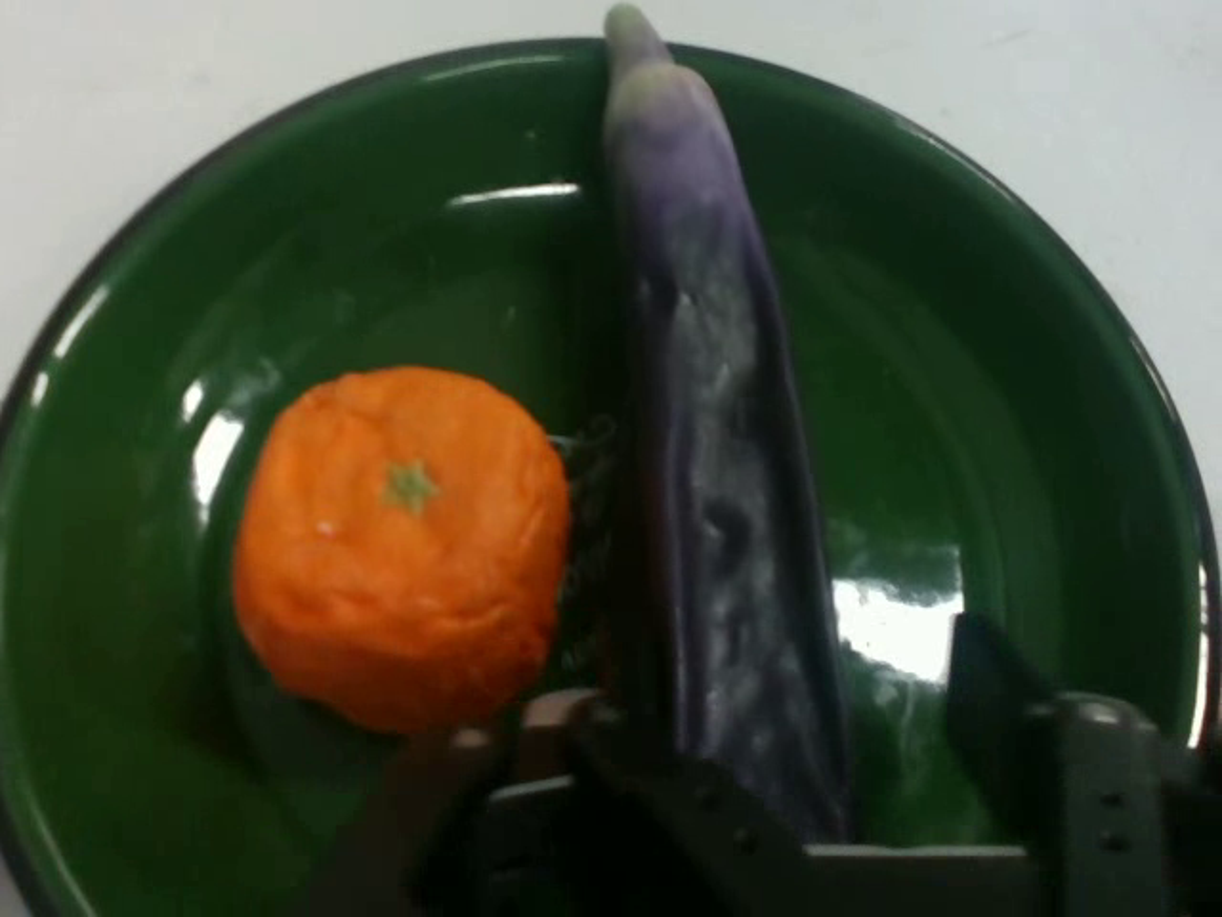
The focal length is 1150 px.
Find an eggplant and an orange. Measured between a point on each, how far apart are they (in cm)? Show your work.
Eggplant: at (716, 497), depth ≈ 19.7 cm
Orange: at (403, 545), depth ≈ 18.2 cm
Gap across the image ≈ 5.1 cm
Depth gap = 19.7 - 18.2 = 1.5 cm
Distance = √(gap across the image² + depth gap²) = √(5.1² + 1.5²) = 5.3 cm
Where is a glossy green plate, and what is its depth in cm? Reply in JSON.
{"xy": [1012, 440], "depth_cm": 24.1}
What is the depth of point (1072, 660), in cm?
22.1
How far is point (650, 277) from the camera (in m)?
0.214
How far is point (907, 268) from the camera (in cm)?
25.6
